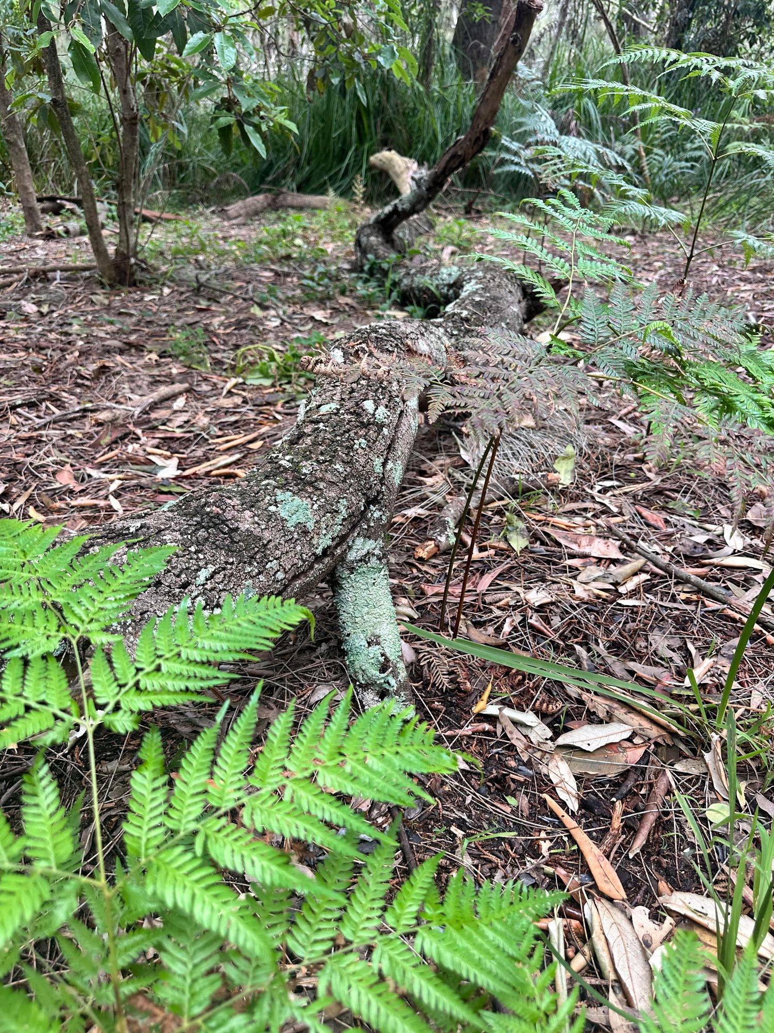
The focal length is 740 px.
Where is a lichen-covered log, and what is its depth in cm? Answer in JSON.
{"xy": [327, 486], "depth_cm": 122.0}
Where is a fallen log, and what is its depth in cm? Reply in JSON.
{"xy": [271, 204], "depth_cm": 425.4}
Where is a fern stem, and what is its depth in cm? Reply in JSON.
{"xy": [474, 534], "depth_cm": 109.9}
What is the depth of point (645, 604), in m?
1.378
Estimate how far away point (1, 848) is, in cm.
63.1
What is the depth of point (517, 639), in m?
1.295
